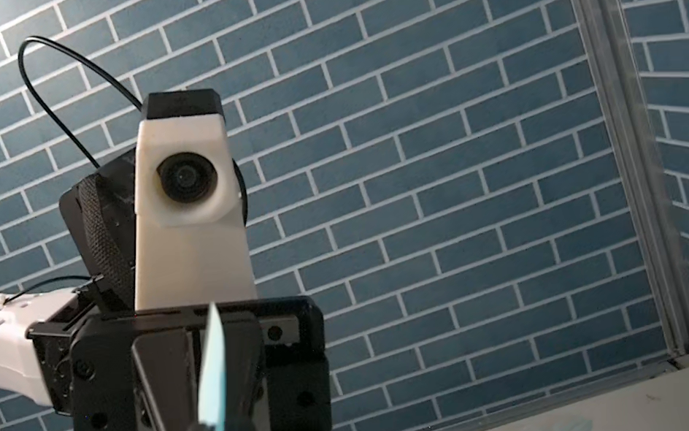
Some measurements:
Operator: Less than 14 cm from the camera: is that where the point at (6, 349) is?
[a] No
[b] Yes
Robot: a
Operator: What's the length of the vector from the point at (447, 310) to the point at (62, 96)?
[a] 60.5 cm
[b] 39.0 cm
Robot: a
Operator: How much distance separates the camera from the point at (166, 2)?
[a] 97.1 cm
[b] 58.0 cm
Robot: b
Operator: Estimate depth: the point at (359, 67).
[a] 122.4 cm
[b] 65.8 cm
[c] 227.6 cm
Robot: b
Operator: The point at (447, 310): less than 40 cm from camera?
[a] Yes
[b] No
Robot: b
Operator: I'm checking: the point at (62, 96) further than 29 cm from the camera?
[a] No
[b] Yes
Robot: b
